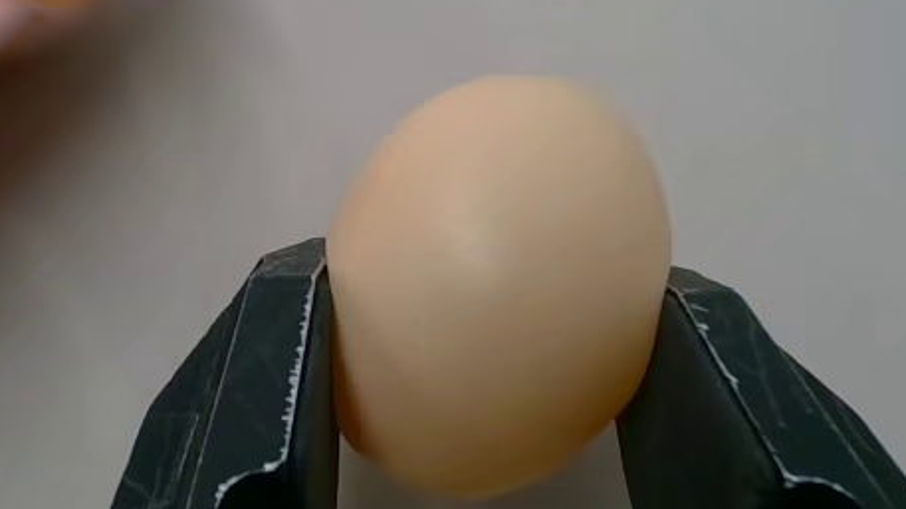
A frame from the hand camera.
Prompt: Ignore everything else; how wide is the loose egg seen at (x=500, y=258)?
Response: I'd say 34 millimeters.

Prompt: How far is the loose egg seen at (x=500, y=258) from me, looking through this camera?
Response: 73 millimeters, roughly.

